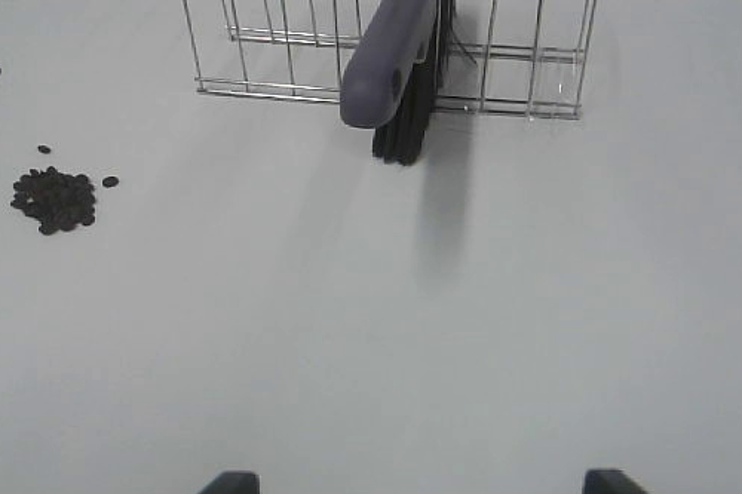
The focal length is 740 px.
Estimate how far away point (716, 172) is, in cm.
52.7
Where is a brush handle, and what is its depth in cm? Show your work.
Position in the image: (395, 37)
Endpoints: (359, 45), (410, 72)
Span in the image = sqrt((410 - 359)^2 + (72 - 45)^2) = 58 px
True span ≈ 2.9 cm
Depth = focal length * true span / span in the image = 740 * 2.9 / 58 = 37.0 cm
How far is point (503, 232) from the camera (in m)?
0.489
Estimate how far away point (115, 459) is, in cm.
38.3
